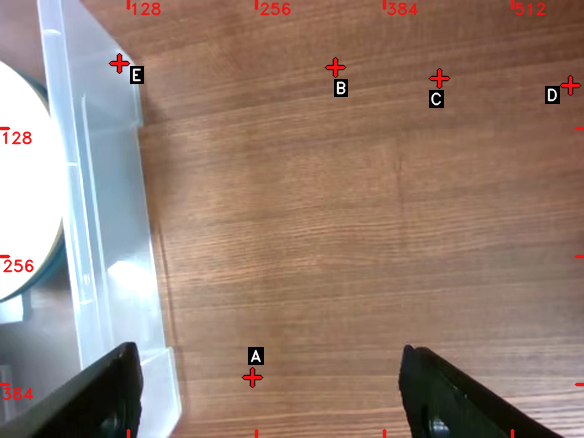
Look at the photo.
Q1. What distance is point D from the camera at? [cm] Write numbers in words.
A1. Thirty-two centimetres

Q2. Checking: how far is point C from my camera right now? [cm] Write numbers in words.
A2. Thirty-three centimetres

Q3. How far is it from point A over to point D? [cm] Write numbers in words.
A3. Thirty-five centimetres

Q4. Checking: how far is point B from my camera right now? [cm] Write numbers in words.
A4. Thirty-four centimetres

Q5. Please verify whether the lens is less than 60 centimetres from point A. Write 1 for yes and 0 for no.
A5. 1

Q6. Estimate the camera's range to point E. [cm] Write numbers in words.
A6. Thirty-three centimetres

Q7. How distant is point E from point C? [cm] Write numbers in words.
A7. Twenty-seven centimetres

